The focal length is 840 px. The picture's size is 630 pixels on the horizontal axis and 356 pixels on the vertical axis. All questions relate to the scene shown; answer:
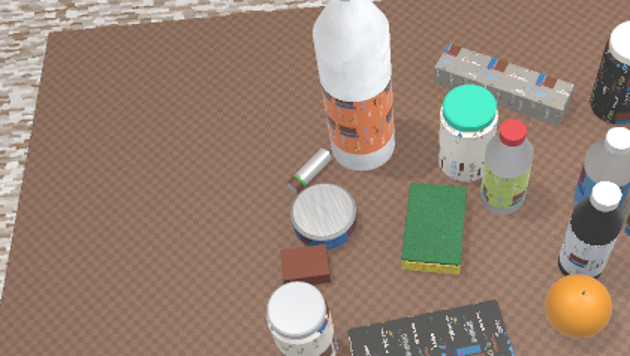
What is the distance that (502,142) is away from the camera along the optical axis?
98.0cm

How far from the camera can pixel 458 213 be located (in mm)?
1053

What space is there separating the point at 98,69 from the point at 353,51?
1.687 feet

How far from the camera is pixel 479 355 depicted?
3.178ft

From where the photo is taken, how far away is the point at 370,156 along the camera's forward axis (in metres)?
1.11

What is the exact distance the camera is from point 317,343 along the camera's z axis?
91.9 cm

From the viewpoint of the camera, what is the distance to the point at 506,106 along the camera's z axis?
1.16m

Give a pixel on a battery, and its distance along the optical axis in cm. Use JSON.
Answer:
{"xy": [309, 171], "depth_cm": 112.4}

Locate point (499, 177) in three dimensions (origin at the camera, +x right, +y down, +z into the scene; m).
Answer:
(0.222, -0.001, 1.009)

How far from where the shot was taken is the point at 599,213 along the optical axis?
0.90 m

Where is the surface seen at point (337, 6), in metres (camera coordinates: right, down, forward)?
(0.024, -0.186, 0.916)

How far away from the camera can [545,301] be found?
97.7cm
